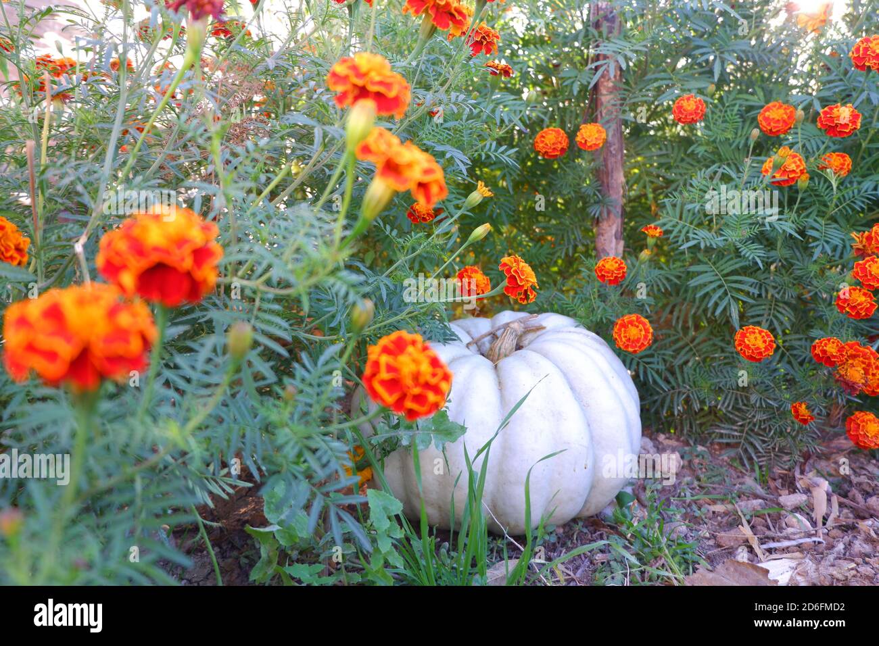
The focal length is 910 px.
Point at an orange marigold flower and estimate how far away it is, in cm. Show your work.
Pixel: (161, 256)
Edges: (97, 255), (222, 257)
Size in the image = sqrt((222 - 97)^2 + (257 - 255)^2) = 125 px
Actual size ≈ 5.5 cm
Depth = focal length * actual size / size in the image = 910 * 5.5 / 125 = 40.0 cm
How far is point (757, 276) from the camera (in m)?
0.867
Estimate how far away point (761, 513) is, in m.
0.792
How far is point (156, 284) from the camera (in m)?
0.403
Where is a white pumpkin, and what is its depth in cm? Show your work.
Pixel: (535, 430)
Edges: (404, 503), (620, 361)
Size in the image = sqrt((620 - 404)^2 + (503 - 361)^2) = 258 px
Actual size ≈ 21.0 cm
Depth = focal length * actual size / size in the image = 910 * 21.0 / 258 = 74.1 cm
